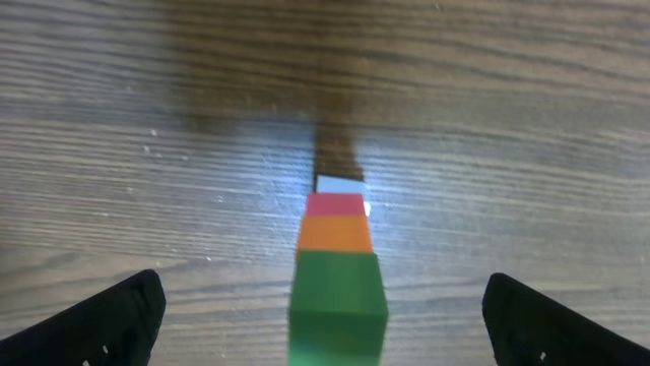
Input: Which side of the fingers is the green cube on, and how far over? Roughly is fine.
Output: 4 millimetres right.
